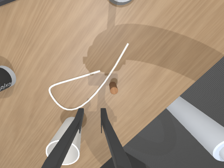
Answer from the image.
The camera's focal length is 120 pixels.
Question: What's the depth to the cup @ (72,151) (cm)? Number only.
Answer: 27.8

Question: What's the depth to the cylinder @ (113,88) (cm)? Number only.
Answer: 25.7

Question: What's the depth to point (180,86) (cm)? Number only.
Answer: 31.3

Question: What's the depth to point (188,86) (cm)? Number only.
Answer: 31.5

